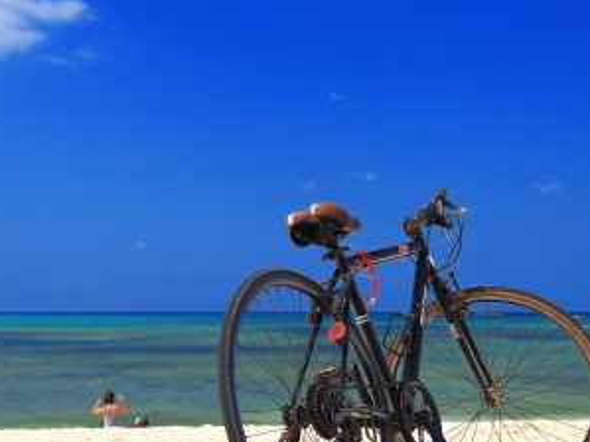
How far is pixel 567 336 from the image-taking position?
16.8 ft

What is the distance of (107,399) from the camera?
1184 centimetres

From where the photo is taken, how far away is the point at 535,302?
508 cm

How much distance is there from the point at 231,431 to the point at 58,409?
12754 millimetres

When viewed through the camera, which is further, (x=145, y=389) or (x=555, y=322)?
(x=145, y=389)

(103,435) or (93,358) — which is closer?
(103,435)

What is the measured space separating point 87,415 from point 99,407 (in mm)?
2887

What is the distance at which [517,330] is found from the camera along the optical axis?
17.4ft

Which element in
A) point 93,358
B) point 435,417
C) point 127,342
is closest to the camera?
point 435,417

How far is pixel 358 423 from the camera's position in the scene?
382cm

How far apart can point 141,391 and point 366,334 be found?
15.4m

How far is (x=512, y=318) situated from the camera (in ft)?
16.8

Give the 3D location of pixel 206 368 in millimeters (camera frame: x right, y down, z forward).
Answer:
(-2789, 4626, 25847)

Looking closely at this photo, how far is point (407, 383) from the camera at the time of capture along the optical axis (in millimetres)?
4335

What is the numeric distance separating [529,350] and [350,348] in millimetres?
1726

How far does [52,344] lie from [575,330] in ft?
144

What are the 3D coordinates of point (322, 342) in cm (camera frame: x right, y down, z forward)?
(13, 57, 387)

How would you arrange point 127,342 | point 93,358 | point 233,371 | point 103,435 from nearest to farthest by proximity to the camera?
point 233,371 → point 103,435 → point 93,358 → point 127,342

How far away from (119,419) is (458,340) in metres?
8.36

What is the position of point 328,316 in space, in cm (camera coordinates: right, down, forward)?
(16, 46, 400)

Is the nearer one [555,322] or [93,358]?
[555,322]

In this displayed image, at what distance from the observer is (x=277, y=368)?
394cm

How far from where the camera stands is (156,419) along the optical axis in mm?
13536
